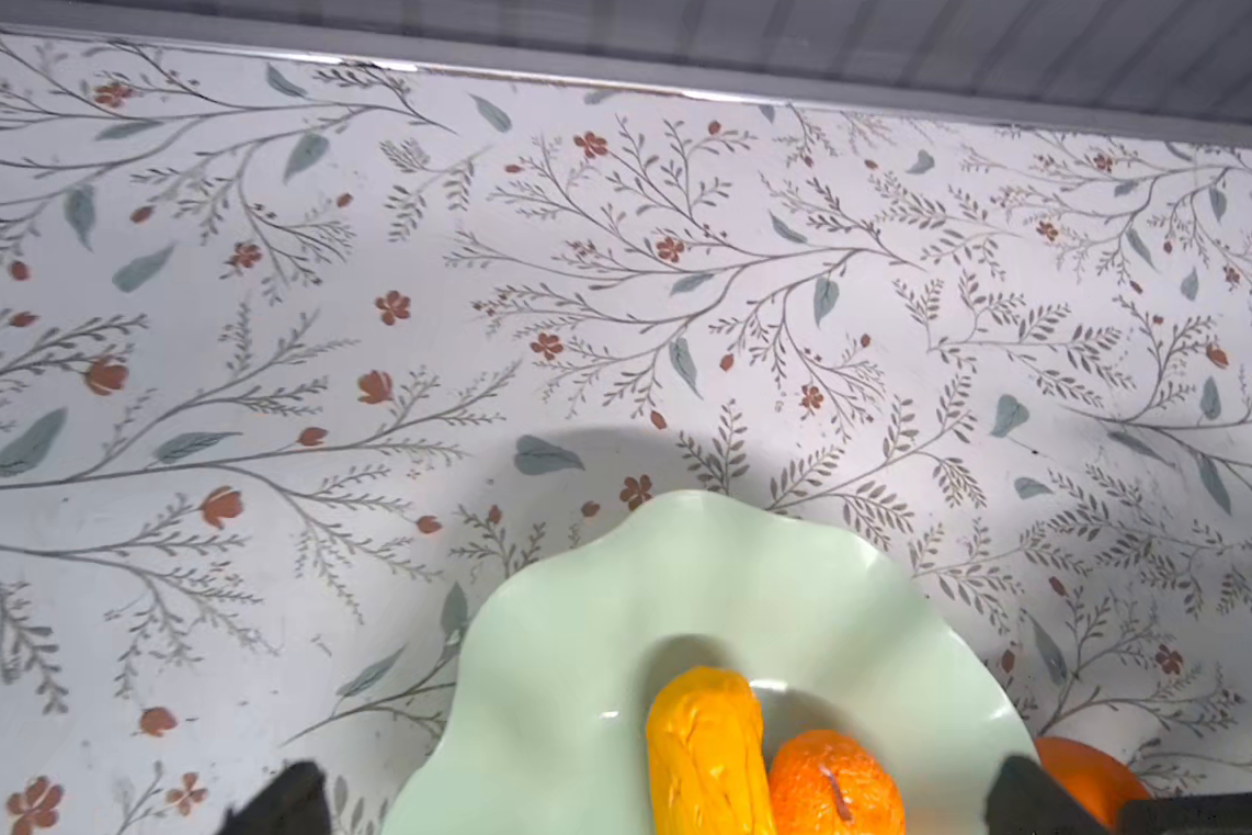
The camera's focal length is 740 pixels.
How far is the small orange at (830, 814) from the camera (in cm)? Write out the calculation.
True size ~ 4.6 cm
Edges: (775, 825), (901, 801)
Size in pixels = sqrt((901 - 775)**2 + (825 - 801)**2) = 128 px
Depth = focal length * true size / size in pixels = 740 * 4.6 / 128 = 26.6 cm
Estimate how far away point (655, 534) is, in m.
0.273
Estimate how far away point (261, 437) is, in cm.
31.2
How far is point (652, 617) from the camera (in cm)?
29.3
